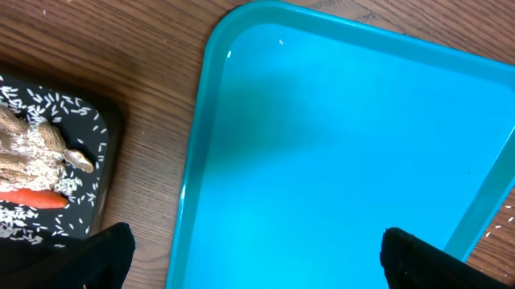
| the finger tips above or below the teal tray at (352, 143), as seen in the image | below |
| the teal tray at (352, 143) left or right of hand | right |
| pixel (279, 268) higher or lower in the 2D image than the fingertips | lower |
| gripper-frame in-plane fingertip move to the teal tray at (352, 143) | right by 8.7 centimeters, down by 3.2 centimeters |
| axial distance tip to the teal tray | 14.5 centimeters |
